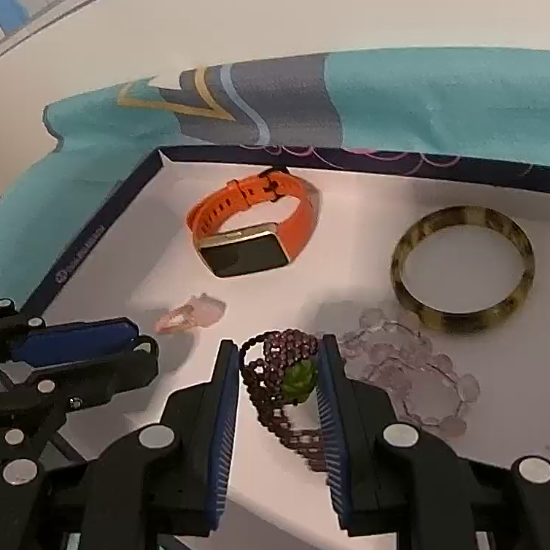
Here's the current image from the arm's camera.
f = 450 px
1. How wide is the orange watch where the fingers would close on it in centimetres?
6.3
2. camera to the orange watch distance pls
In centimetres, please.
21.0
